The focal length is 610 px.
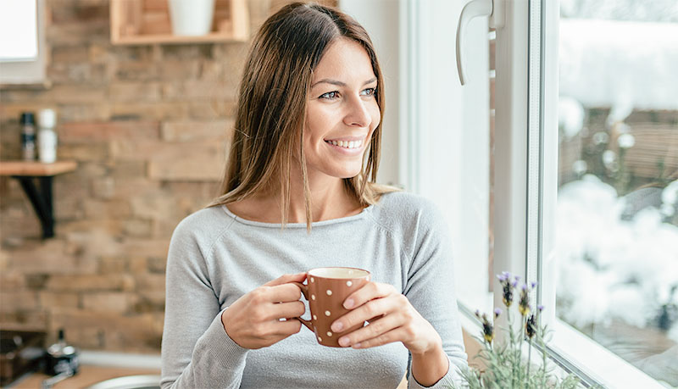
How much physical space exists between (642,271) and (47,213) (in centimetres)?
230

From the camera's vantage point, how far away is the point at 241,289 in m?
1.08

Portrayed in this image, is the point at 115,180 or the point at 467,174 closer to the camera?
the point at 467,174

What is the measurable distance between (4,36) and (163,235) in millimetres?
1047

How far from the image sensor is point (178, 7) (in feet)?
7.11

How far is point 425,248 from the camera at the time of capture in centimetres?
109

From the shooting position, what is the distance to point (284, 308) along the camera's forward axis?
0.80m

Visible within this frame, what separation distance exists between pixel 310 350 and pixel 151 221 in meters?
1.57

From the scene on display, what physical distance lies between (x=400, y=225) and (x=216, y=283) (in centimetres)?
35

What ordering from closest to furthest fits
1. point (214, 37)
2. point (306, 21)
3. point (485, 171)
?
point (306, 21) → point (485, 171) → point (214, 37)

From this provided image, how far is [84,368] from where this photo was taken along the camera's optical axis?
247cm

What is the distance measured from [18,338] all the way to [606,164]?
2270mm

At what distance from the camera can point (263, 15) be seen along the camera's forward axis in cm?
229

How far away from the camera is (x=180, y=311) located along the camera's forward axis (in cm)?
107

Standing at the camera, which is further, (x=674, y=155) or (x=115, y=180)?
(x=115, y=180)

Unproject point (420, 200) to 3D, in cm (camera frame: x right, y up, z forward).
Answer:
(15, -1, 116)

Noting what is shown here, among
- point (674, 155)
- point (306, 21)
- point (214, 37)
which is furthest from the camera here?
point (214, 37)

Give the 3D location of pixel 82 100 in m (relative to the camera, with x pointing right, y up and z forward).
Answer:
(-1.02, 0.37, 2.44)

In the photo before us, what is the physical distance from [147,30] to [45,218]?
85 cm

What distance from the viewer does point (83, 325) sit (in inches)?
99.3

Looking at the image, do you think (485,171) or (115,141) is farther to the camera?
(115,141)

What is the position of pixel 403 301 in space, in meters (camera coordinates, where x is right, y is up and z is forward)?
(0.08, -0.13, 0.77)

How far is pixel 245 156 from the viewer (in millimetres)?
1157
